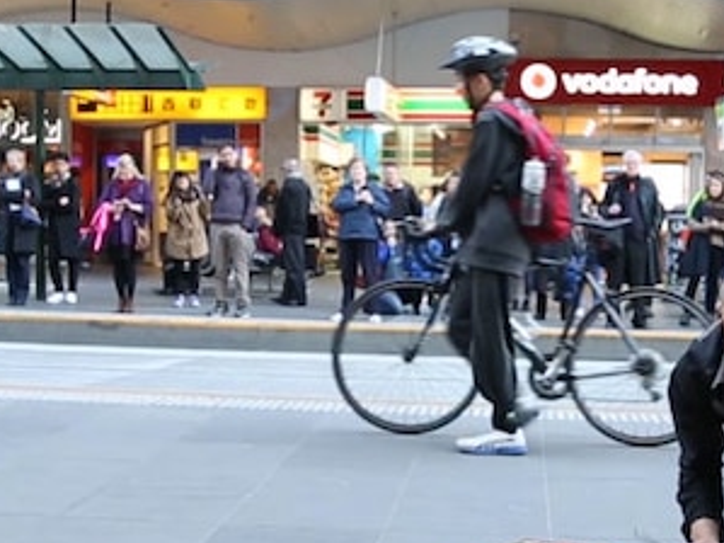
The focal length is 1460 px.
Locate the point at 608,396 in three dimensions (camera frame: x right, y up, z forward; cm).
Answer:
(134, -67, 783)

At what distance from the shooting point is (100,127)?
93.2ft

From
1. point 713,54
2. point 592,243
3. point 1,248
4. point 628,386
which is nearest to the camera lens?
point 628,386

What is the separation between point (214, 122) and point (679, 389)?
928 inches

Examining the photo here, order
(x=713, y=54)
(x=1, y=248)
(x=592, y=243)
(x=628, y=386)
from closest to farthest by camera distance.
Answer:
(x=628, y=386) < (x=592, y=243) < (x=1, y=248) < (x=713, y=54)

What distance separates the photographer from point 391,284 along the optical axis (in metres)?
8.10

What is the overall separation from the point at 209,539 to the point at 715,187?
12801 millimetres

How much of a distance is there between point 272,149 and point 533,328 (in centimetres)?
1884

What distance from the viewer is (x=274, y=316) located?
1676 cm

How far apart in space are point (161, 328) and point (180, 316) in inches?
53.8

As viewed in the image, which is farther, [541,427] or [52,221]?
[52,221]

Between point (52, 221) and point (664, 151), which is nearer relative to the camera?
point (52, 221)

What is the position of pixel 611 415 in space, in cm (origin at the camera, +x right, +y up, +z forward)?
(138, -80, 801)

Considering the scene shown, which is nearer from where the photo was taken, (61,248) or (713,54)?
(61,248)

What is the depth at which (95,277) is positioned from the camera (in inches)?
976

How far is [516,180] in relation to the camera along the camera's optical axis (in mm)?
6943

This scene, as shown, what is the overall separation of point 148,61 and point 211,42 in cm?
828

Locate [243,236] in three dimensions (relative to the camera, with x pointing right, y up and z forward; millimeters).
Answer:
(-1352, 400, 17033)

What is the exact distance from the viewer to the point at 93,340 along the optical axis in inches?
589

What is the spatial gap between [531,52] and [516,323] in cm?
1839

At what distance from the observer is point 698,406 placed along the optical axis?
4009 mm

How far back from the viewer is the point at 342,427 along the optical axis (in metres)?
8.35

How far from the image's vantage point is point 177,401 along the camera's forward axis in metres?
9.50
